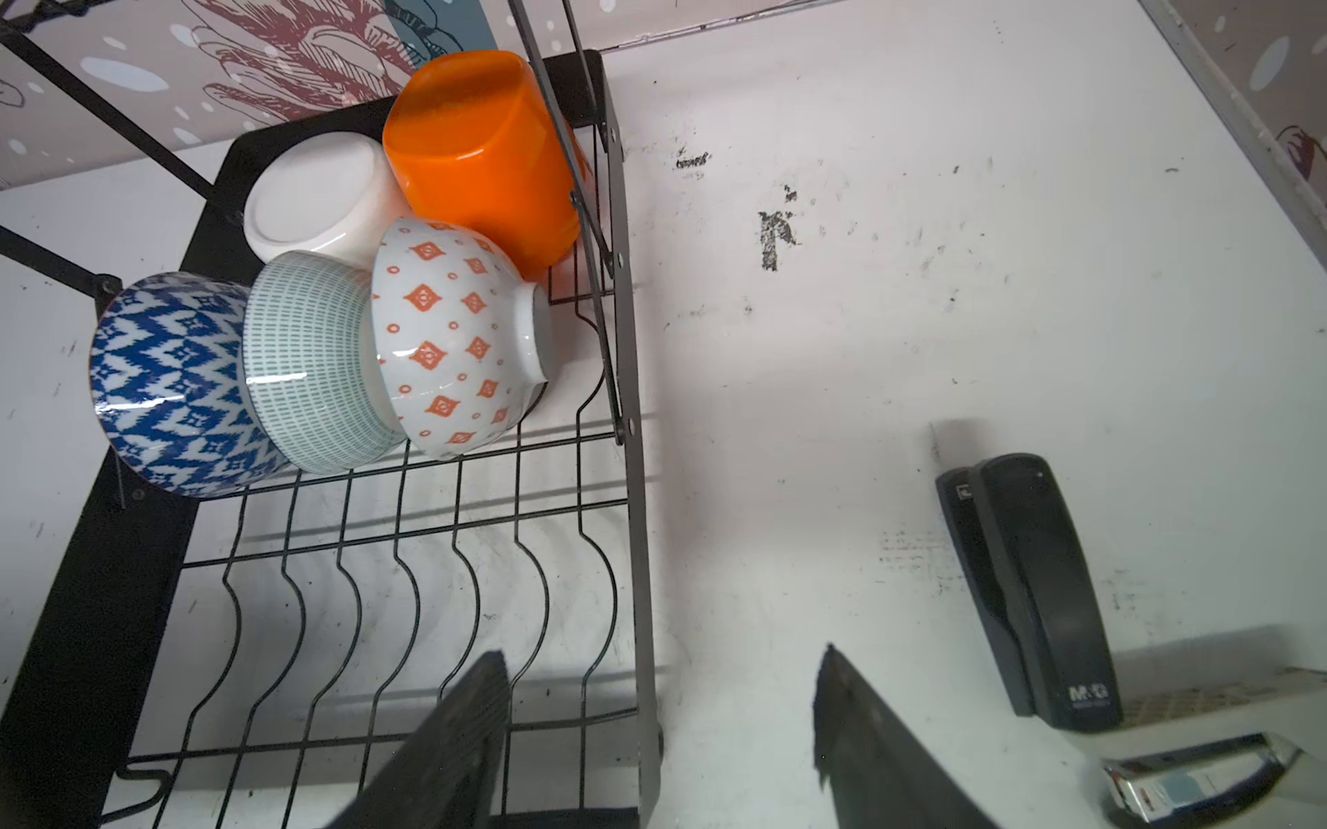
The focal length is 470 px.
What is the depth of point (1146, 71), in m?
0.32
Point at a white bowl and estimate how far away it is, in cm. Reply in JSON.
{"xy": [463, 332], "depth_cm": 20.0}
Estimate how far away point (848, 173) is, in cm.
32.7
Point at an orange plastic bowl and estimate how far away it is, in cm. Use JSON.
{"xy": [481, 170], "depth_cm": 25.1}
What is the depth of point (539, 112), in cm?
26.5
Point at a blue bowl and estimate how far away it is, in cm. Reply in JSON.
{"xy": [173, 407], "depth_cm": 21.6}
